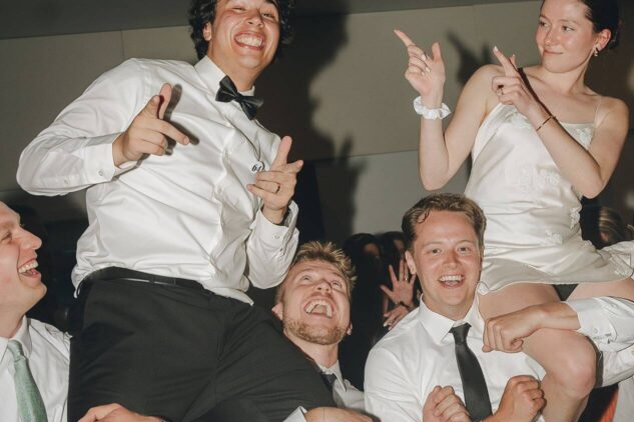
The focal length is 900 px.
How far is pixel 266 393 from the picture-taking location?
2577 mm

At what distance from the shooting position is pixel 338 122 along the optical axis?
7489 millimetres

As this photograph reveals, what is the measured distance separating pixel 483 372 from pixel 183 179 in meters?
1.20

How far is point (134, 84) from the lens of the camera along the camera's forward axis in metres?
2.62

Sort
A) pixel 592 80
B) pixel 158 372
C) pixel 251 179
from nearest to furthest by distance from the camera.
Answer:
pixel 158 372 → pixel 251 179 → pixel 592 80

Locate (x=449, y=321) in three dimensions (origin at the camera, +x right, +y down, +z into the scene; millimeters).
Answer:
(435, 364, 2959)

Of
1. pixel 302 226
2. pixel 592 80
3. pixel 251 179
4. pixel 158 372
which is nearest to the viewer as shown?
pixel 158 372

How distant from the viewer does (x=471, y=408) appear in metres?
2.85

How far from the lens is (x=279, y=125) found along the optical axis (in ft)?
24.1

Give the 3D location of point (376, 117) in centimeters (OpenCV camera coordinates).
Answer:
(50, -79, 755)

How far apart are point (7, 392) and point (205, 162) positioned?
0.83 metres

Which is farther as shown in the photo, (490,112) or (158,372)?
(490,112)

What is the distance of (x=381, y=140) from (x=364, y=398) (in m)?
4.53

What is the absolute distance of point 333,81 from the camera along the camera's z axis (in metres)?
7.50

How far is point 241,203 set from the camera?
2702 mm

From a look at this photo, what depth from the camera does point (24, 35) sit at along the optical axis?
711cm

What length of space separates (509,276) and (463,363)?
0.32 meters

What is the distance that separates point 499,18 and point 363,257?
2.91 meters

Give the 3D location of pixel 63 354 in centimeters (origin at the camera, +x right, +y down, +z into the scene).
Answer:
(-73, 41, 258)

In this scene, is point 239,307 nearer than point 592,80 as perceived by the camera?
Yes

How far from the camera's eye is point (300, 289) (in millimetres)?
3259

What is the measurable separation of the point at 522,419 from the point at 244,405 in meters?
0.80

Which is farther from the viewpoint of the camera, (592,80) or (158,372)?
(592,80)
